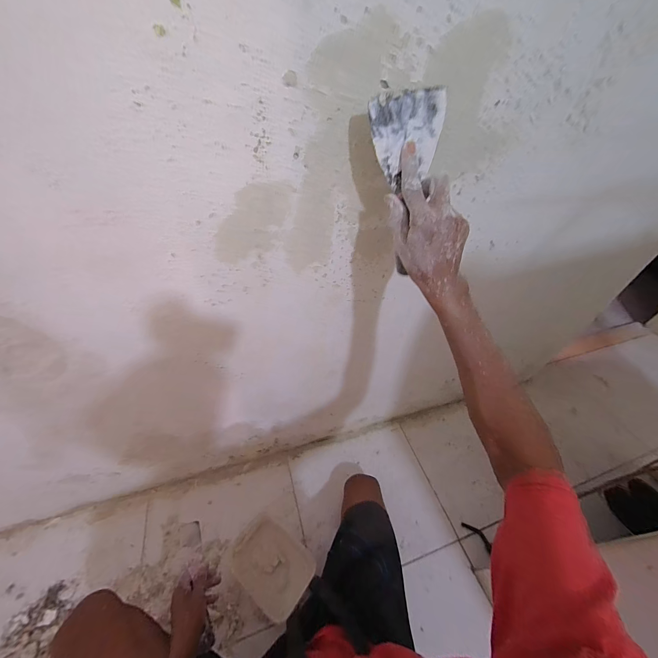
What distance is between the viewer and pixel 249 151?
30.9cm

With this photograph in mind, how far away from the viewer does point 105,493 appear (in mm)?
735

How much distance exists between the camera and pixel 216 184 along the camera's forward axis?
32.1 cm

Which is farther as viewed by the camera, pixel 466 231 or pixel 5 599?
pixel 5 599

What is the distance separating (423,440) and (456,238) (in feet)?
2.786

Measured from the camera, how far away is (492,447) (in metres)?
0.323

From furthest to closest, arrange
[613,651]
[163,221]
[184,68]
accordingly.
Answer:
1. [163,221]
2. [184,68]
3. [613,651]

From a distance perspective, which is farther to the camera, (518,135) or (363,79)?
(518,135)

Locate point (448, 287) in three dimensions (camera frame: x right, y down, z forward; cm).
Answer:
(14.2, -4.9, 33.1)

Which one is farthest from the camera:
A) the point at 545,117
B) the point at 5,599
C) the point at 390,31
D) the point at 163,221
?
the point at 5,599

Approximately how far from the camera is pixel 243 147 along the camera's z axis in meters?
0.305

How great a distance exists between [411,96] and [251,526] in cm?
92.8

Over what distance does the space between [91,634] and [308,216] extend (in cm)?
76.6

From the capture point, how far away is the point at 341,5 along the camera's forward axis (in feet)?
0.830

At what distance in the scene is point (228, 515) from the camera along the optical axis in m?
0.805

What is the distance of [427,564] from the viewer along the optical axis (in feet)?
2.377

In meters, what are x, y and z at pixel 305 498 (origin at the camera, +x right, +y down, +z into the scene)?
(-0.069, 0.500, 0.826)

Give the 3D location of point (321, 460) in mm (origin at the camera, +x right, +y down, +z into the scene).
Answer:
(-25, 423, 901)

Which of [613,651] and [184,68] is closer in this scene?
[613,651]

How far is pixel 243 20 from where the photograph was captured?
242 millimetres

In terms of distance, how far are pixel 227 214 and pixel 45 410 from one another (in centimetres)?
48.2

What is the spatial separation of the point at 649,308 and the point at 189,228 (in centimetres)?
234.5

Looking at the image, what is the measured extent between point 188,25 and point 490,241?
0.519 metres
